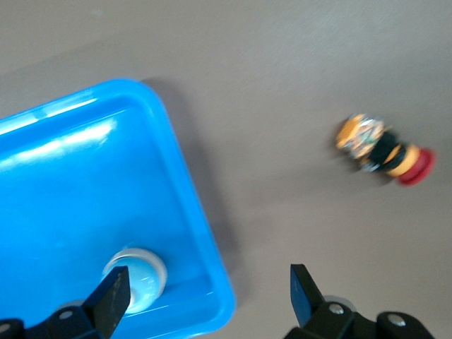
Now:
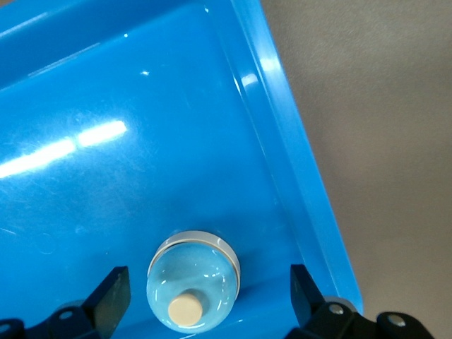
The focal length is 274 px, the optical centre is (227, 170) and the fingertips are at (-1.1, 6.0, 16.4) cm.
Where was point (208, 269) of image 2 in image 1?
[142, 274]
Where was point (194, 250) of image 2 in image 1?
[133, 261]
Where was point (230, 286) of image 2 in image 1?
[157, 284]
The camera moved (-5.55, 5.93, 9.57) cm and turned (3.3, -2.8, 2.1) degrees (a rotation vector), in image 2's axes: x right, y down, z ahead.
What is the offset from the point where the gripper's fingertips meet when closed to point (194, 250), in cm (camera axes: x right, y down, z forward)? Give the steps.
In image 1: (133, 261)
Lens distortion: small
With the camera's turn undone = (133, 261) rotated by (-3.3, 2.8, -2.1) degrees = (150, 281)
Disparity in x = 150 − 194 = -44 px
Pixels from centre = 150 − 227 = -77 px
Depth = (focal length × move right − pixels from centre × move ahead) ÷ disparity = (274 × (-5.55) − (-77) × 9.57) ÷ (-44) = (-1520.7 − (-736.89)) ÷ (-44) = -783.81 ÷ (-44) = 17.8 cm
Right of the camera = (x − centre x) × depth ÷ focal length = (194 − 227) × 17.8 ÷ 274 = -2.1 cm
Down from the camera = (y − centre y) × depth ÷ focal length = (250 − 170) × 17.8 ÷ 274 = 5.2 cm
From the fingertips = (right, down, depth) − fingertips = (-2.1, 5.2, 17.8) − (-1.1, 6.0, 16.4) = (-1.0, -0.8, 1.4) cm
Between the fingers? no
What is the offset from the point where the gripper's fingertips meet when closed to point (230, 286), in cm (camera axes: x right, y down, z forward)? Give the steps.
In image 1: (157, 284)
Lens distortion: small
With the camera's turn undone = (157, 284) rotated by (-3.3, 2.8, -2.1) degrees = (174, 304)
Disparity in x = 174 − 230 = -56 px
Pixels from centre = 174 − 227 = -53 px
Depth = (focal length × move right − pixels from centre × move ahead) ÷ disparity = (274 × (-5.55) − (-53) × 9.57) ÷ (-56) = (-1520.7 − (-507.21)) ÷ (-56) = -1013.49 ÷ (-56) = 18.1 cm
Right of the camera = (x − centre x) × depth ÷ focal length = (230 − 227) × 18.1 ÷ 274 = 0.2 cm
Down from the camera = (y − centre y) × depth ÷ focal length = (286 − 170) × 18.1 ÷ 274 = 7.7 cm
From the fingertips = (right, down, depth) − fingertips = (0.2, 7.7, 18.1) − (-1.1, 6.0, 16.4) = (1.3, 1.7, 1.7) cm
Between the fingers? no
